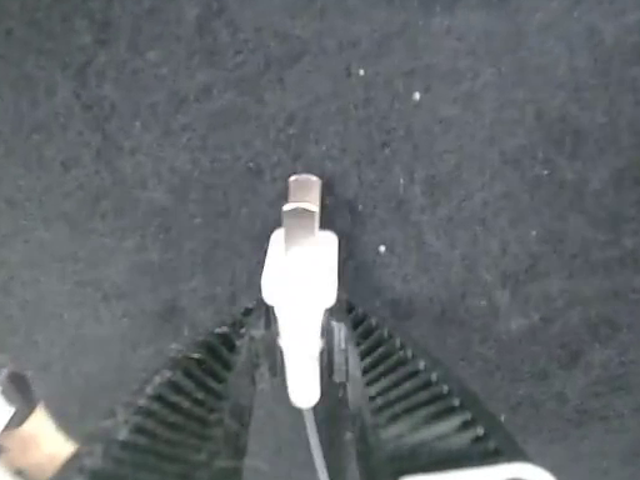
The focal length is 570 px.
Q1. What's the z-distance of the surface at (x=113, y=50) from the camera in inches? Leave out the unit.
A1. 4.4

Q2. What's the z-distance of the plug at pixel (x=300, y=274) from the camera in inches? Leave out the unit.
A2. 4.6

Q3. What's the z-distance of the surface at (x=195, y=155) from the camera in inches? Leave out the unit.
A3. 4.8

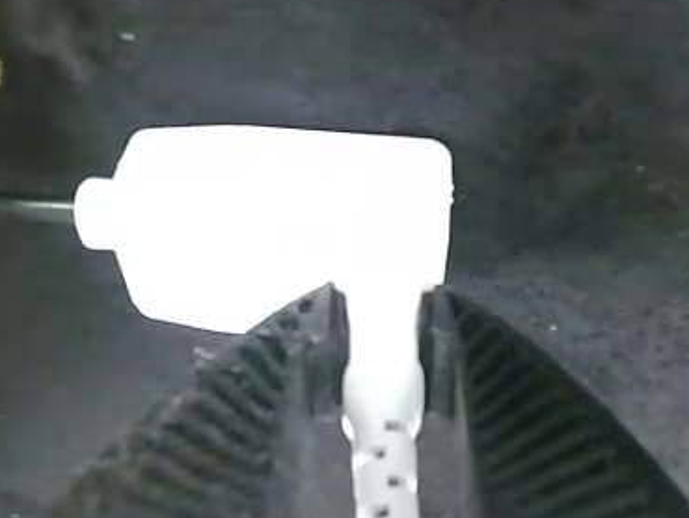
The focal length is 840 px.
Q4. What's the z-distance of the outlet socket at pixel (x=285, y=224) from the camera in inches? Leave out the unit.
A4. 5.1

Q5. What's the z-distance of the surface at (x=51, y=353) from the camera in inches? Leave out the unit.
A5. 7.4

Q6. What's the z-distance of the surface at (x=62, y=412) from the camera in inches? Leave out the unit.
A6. 8.2

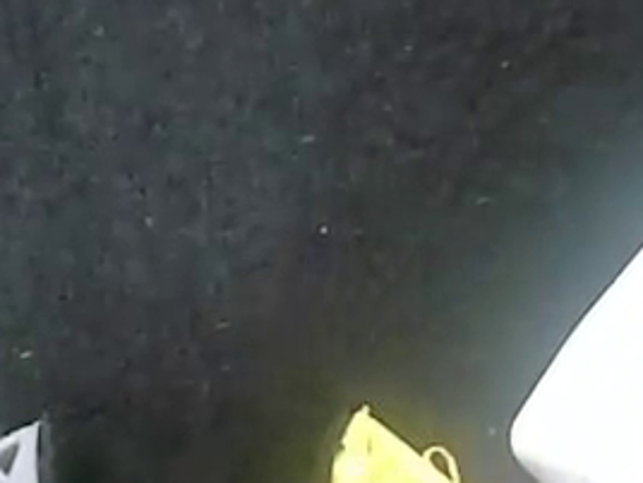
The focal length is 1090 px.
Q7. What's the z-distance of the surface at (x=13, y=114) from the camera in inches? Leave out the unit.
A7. 4.9

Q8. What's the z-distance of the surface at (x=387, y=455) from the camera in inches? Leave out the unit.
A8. 4.5

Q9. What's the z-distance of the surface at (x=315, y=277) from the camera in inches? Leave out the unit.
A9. 5.2

